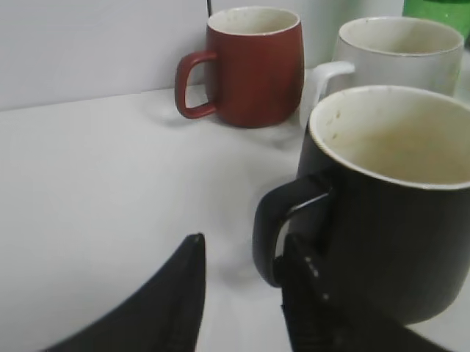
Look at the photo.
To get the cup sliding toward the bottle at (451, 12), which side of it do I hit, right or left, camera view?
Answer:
Left.
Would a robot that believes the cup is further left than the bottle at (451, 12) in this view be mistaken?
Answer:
No.
